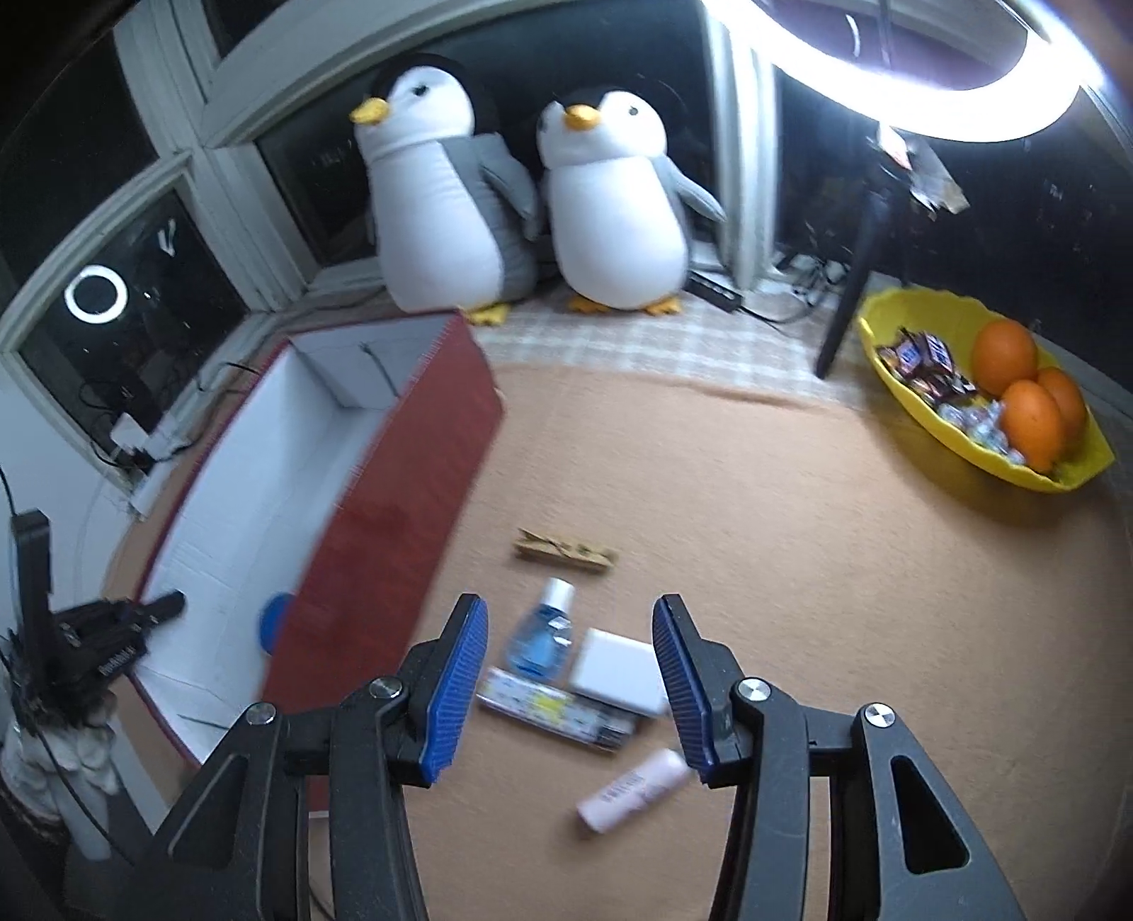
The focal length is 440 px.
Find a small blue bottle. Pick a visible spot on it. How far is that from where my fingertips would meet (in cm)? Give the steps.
Where the fingertips would meet: at (572, 613), depth ≈ 12.9 cm
Small blue bottle: at (540, 644), depth ≈ 22.7 cm
Ahead = object depth − fingertip depth = 22.7 − 12.9 = 9.8 cm
Right of the fingertips ≈ -1.6 cm
Down from the fingertips ≈ 4.6 cm
Total distance = √(ahead² + right² + down²) = √(9.8² + (-1.6)² + 4.6²) = 10.9 cm
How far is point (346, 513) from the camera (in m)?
0.19
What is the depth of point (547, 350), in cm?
37.5
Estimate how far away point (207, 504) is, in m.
0.25
